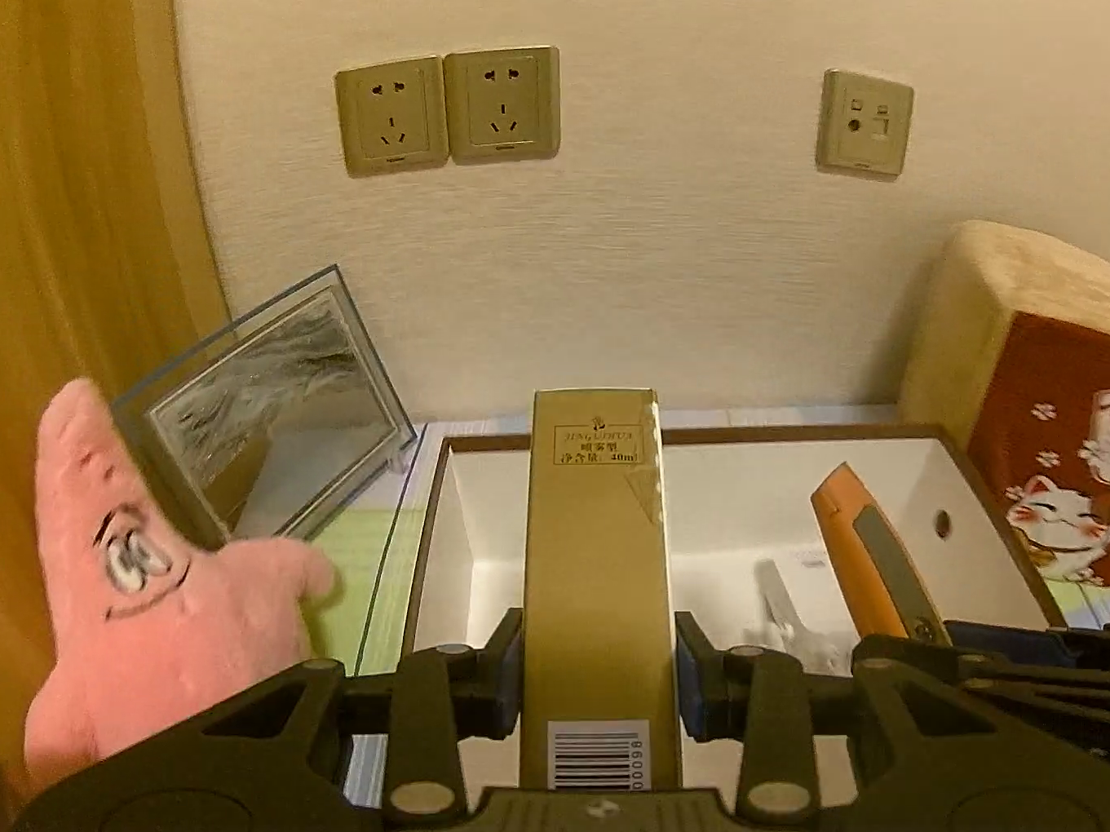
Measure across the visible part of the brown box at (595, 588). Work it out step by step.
Physical span ≈ 3.3 cm
Edge pixels: (524, 588), (668, 588)
Span in pixels = 668 - 524 = 144 px
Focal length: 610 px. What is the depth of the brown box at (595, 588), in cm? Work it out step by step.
Distance from the camera = focal length × physical span / span in pixels = 610 × 3.3 / 144 = 14.0 cm
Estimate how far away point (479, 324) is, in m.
0.511
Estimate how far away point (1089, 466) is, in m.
0.341
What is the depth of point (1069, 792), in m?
0.049
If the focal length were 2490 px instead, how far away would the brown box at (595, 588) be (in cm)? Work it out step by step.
Distance from the camera = focal length × physical span / span in pixels = 2490 × 3.3 / 144 = 57.1 cm
